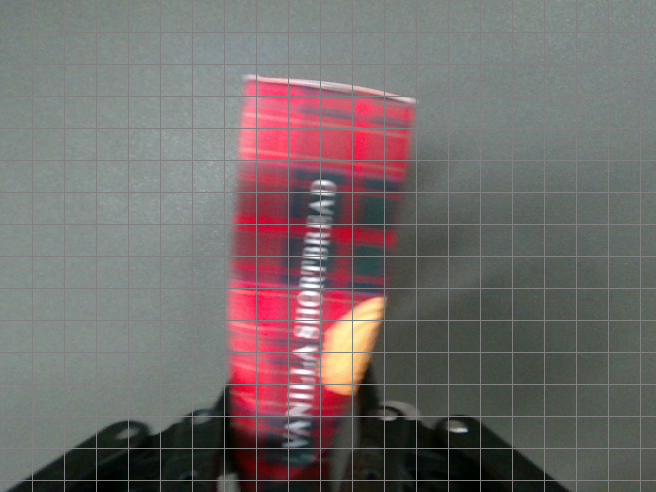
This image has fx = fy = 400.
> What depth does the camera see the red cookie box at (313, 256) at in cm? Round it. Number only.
10
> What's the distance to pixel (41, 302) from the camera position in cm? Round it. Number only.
20
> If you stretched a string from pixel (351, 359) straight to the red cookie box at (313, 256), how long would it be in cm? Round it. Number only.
3
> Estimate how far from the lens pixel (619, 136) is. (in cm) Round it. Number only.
19
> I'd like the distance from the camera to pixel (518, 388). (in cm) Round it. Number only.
21
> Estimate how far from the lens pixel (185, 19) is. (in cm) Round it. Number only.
18
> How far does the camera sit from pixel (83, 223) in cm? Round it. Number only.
20
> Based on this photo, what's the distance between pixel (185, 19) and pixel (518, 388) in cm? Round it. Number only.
24
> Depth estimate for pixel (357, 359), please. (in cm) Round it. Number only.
11
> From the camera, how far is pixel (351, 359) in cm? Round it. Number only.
11
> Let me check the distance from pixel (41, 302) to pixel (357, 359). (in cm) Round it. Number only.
18
